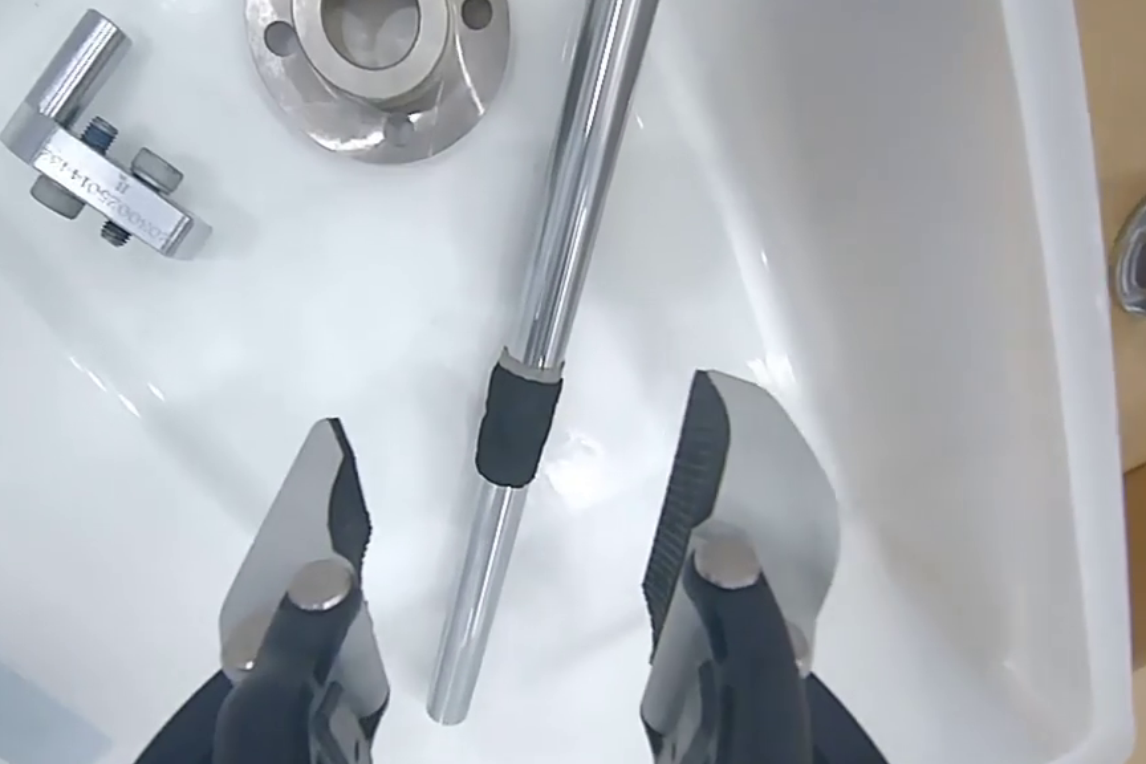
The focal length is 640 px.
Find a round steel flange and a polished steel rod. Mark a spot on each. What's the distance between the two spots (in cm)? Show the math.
Round steel flange: at (380, 35), depth ≈ 14.5 cm
Polished steel rod: at (616, 11), depth ≈ 14.2 cm
Difference in the image plane ≈ 5.4 cm
Depth difference = 14.5 − 14.2 = 0.3 cm
Straight-line distance = √(difference in the image plane² + depth difference²) = √(5.4² + 0.3²) = 5.4 cm
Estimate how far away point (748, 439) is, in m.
0.098
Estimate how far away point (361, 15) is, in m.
0.144
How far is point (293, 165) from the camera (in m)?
0.156
